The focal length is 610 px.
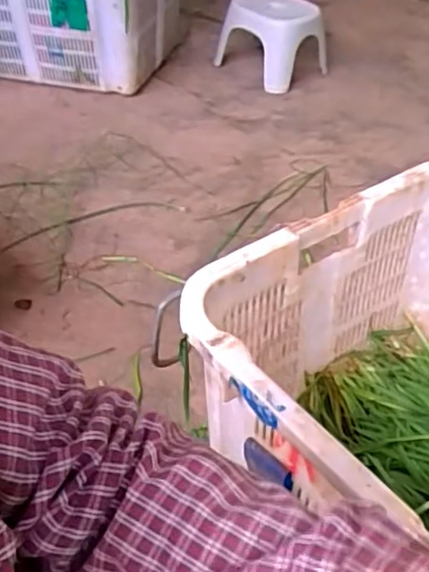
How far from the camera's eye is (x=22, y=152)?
1428mm

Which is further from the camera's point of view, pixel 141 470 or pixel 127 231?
pixel 127 231

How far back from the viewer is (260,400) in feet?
1.70

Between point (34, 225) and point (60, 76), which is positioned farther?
point (60, 76)

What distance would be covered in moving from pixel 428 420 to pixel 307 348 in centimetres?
17.4

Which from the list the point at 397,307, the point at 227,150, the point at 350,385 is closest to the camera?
the point at 350,385

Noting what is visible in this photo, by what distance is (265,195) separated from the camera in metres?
1.36

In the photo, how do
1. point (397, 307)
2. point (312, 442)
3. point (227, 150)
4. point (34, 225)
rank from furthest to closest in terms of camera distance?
point (227, 150)
point (34, 225)
point (397, 307)
point (312, 442)

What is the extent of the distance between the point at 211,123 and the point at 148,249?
19.33 inches

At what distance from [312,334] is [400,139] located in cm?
93.7

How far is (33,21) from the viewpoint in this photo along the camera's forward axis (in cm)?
151.3

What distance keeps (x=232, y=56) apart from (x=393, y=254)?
1.16 meters

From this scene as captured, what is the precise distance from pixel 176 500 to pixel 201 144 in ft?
4.23

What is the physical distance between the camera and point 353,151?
1.52m

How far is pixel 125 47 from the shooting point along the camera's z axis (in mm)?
1543

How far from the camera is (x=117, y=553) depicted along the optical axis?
11.13 inches

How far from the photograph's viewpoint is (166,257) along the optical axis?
48.59 inches

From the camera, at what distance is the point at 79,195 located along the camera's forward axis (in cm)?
132.1

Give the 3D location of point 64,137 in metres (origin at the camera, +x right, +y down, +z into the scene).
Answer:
(-0.355, -0.347, 1.474)

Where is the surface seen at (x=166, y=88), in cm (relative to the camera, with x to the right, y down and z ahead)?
(-13.0, -51.7, 167.2)

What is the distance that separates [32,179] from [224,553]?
1.20 metres

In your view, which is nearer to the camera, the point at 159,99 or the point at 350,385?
the point at 350,385

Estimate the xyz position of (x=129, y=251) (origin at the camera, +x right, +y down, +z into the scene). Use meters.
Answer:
(-0.169, -0.066, 1.217)
